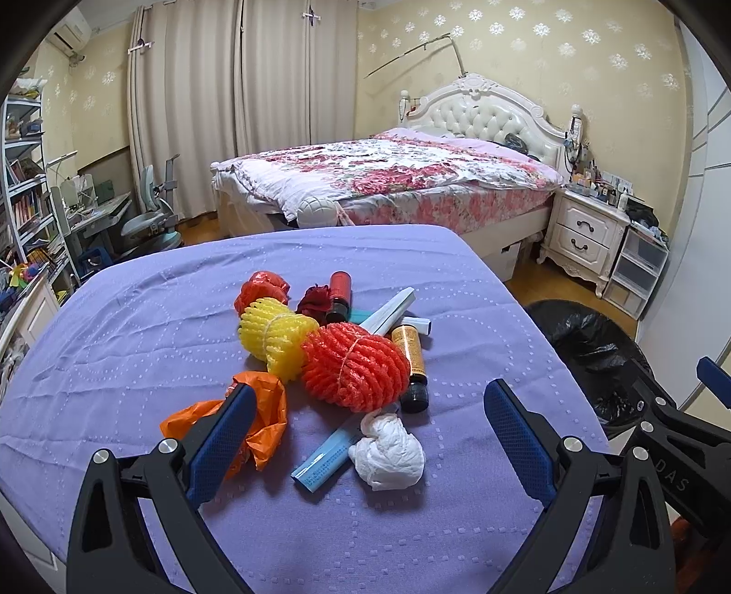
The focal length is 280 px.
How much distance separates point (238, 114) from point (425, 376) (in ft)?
9.72

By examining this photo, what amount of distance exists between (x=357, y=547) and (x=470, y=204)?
107.1 centimetres

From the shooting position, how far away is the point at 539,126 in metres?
1.56

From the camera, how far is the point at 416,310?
0.29 meters

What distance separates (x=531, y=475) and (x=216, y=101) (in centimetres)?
310.8

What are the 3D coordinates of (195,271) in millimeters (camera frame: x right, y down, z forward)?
(-255, -40, 368)

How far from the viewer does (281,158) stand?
128.9cm

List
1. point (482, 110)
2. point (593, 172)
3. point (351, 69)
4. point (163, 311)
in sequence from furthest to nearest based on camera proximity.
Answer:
point (351, 69)
point (482, 110)
point (593, 172)
point (163, 311)

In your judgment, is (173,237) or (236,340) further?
(173,237)

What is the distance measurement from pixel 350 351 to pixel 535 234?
5.955ft

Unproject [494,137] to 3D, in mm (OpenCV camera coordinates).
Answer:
(1069, -1349, 1899)

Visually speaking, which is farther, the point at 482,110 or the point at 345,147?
the point at 482,110

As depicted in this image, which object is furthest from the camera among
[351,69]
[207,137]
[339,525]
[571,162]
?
[351,69]

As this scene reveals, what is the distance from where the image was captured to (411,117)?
2542 mm

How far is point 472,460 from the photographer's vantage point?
0.504ft

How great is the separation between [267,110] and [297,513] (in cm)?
313.9

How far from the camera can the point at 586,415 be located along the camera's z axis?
0.16 meters

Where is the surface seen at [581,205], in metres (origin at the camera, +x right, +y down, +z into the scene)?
(1.331, -0.582, 1.302)

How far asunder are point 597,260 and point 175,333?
2001mm

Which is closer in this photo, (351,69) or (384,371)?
(384,371)

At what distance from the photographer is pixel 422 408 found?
18.5 cm

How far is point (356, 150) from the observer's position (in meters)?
1.47

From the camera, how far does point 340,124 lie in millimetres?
2868
